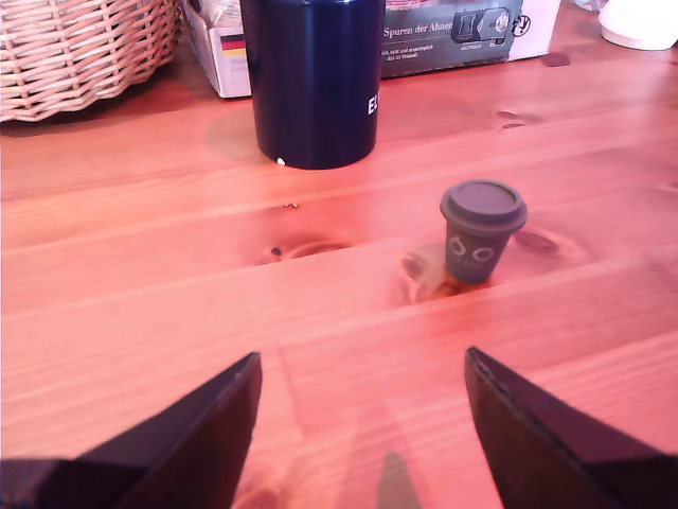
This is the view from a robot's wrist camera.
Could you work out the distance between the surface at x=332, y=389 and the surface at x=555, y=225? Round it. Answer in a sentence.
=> Measured in 3D, the distance from the surface at x=332, y=389 to the surface at x=555, y=225 is 6 inches.
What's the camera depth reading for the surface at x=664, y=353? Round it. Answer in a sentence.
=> Seen from the camera, the surface at x=664, y=353 lies at a depth of 8 inches.
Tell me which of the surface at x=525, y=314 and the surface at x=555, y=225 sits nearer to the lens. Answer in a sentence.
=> Comparing how far the surface at x=525, y=314 and the surface at x=555, y=225 are from the camera, the nearer is the surface at x=525, y=314.
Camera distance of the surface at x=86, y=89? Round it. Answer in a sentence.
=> The camera sees the surface at x=86, y=89 at a depth of 13 inches.
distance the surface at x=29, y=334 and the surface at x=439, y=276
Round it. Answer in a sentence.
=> The real-world distance between the surface at x=29, y=334 and the surface at x=439, y=276 is approximately 7 inches.
